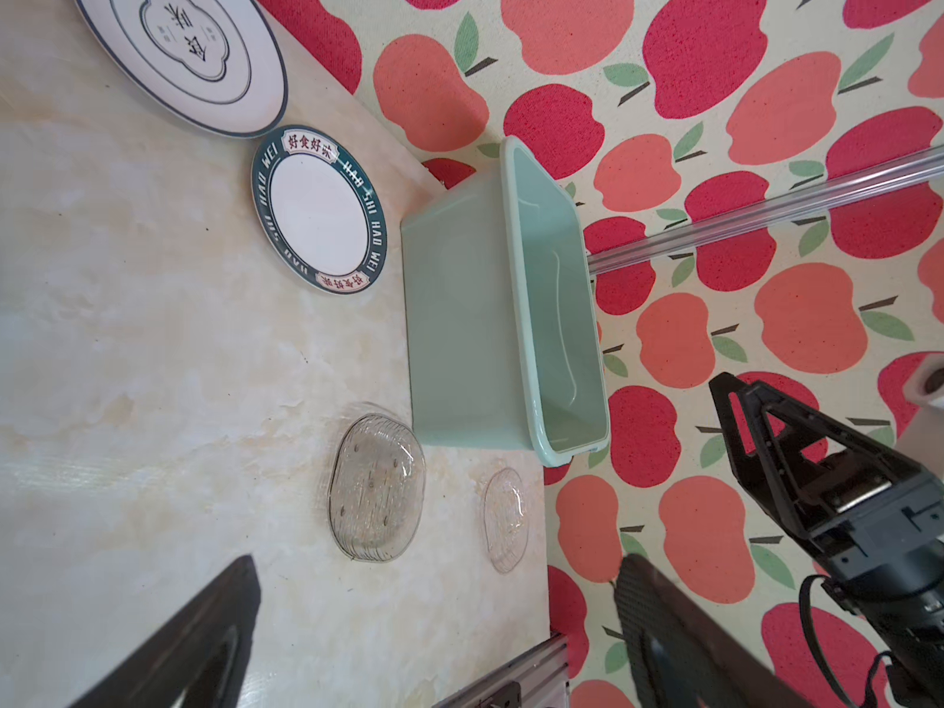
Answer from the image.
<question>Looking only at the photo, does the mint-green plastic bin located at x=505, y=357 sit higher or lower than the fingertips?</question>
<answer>In the photo, the mint-green plastic bin located at x=505, y=357 appears higher than the fingertips.</answer>
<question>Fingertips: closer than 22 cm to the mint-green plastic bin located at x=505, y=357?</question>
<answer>nope</answer>
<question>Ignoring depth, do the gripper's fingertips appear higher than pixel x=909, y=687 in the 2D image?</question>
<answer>Yep.</answer>
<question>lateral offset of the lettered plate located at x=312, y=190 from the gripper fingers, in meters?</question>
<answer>Looks like 0.140 m left.</answer>
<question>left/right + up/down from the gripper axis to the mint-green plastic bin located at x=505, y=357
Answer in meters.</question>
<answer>You'd move 0.077 m right and 0.117 m down.</answer>
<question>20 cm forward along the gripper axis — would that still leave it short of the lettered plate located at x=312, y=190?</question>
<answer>yep</answer>
